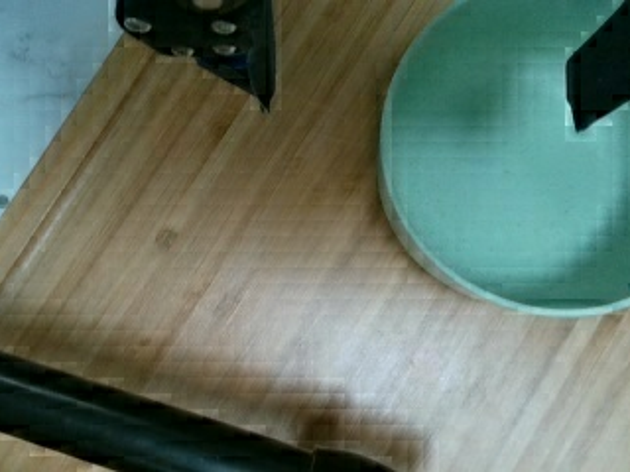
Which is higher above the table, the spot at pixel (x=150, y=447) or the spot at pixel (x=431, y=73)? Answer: spot at pixel (x=150, y=447)
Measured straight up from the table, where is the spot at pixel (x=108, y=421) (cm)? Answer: 7.1
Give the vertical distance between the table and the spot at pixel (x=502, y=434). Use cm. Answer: 0.0
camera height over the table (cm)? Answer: 24.8
